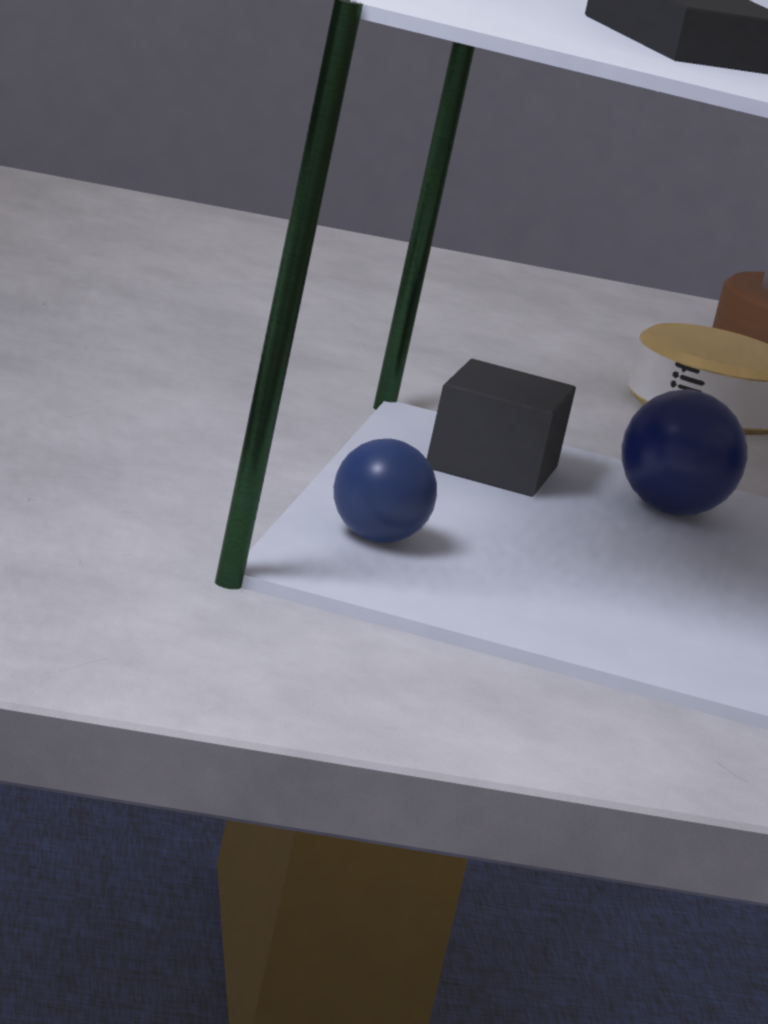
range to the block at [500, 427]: 1.43m
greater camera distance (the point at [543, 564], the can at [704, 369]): the can at [704, 369]
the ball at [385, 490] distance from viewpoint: 1.30m
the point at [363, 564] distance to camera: 1.29m
